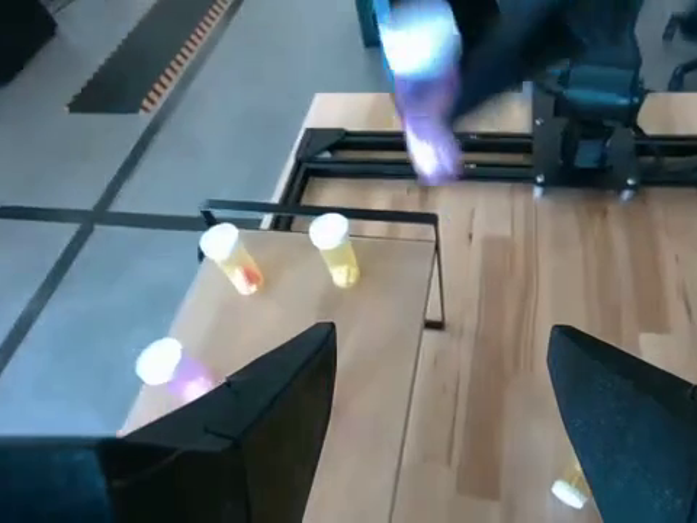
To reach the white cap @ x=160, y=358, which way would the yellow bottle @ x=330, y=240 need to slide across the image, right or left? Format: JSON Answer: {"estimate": "left"}
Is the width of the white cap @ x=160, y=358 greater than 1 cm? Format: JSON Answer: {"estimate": true}
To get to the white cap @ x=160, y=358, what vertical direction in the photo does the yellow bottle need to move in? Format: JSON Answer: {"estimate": "down"}
